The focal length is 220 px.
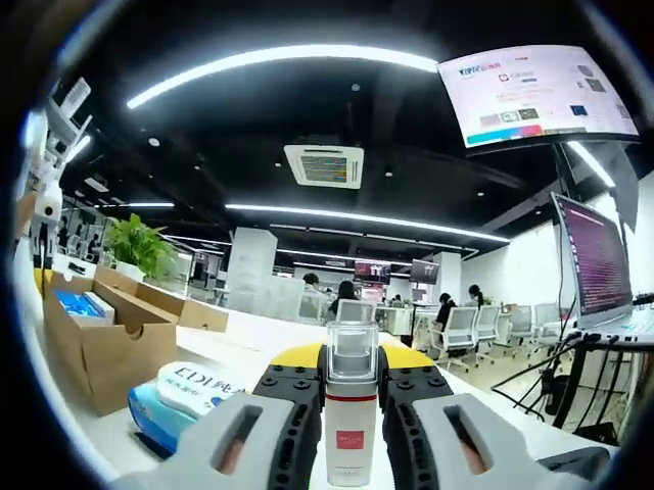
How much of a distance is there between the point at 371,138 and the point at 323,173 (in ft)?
2.730

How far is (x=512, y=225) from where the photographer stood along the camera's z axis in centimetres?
366.1

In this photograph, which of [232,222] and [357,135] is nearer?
[357,135]

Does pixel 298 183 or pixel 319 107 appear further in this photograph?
pixel 298 183

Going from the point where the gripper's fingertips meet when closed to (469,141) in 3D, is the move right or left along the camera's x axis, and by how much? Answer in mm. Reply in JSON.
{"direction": "right", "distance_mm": 295}

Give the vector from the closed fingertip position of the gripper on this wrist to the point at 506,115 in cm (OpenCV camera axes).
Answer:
(38.9, -38.7, 21.5)

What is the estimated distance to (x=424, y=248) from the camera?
17.423 feet

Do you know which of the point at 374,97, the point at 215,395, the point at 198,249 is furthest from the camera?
the point at 198,249

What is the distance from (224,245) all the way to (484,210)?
6.089 meters

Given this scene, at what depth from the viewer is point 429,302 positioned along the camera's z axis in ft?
11.263

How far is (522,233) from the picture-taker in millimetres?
3772

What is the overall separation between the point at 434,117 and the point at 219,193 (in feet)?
12.850

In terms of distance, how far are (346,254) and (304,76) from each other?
4.027 metres

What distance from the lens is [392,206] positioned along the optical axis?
3745 millimetres

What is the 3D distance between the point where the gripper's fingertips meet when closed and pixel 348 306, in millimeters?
2318

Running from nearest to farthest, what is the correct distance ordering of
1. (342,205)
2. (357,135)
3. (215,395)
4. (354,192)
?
(215,395) → (357,135) → (354,192) → (342,205)

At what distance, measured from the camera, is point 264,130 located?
7.343 ft

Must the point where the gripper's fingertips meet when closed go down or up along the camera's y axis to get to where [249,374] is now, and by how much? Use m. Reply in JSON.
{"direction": "down", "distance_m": 0.166}

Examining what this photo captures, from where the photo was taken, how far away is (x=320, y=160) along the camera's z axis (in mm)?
2542

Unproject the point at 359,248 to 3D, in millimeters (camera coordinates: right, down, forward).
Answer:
(336, -11, 5207)

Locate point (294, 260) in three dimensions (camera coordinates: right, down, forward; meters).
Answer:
(-1.209, 0.283, 5.077)

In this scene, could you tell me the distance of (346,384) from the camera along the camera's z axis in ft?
0.295

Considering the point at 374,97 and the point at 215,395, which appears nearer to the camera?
the point at 215,395

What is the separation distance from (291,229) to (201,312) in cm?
500.5

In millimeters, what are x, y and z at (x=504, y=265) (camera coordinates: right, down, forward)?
(3816, 406, 4145)

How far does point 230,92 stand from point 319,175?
5.458ft

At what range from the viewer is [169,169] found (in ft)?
9.211
